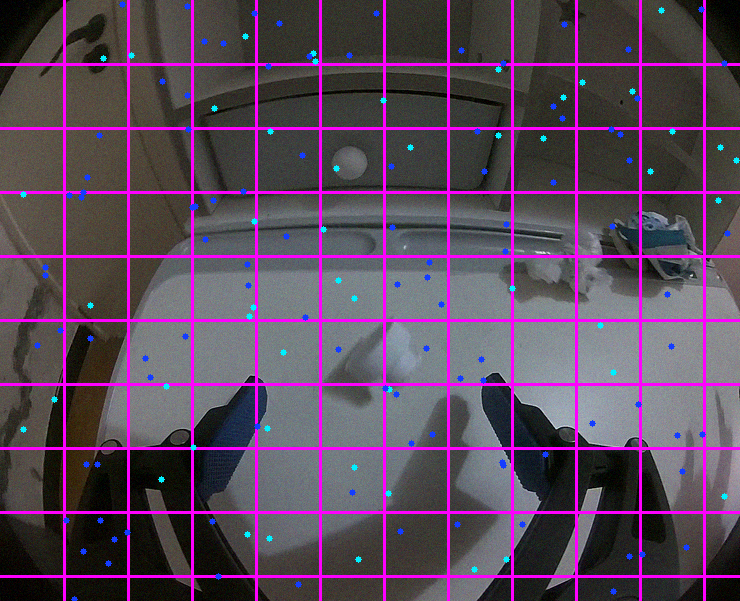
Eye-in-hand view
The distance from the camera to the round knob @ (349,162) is 18.4 centimetres.
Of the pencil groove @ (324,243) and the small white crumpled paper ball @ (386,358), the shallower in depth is the small white crumpled paper ball.
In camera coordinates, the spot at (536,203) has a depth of 22.1 centimetres.
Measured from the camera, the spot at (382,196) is 21.2 centimetres away.
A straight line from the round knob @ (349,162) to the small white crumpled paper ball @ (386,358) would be 14.3 centimetres long.
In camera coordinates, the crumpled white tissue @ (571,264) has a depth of 14.3 centimetres.
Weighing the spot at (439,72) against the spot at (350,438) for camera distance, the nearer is the spot at (350,438).
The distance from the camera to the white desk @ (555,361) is 13.0 centimetres.
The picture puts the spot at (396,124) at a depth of 16.9 centimetres.
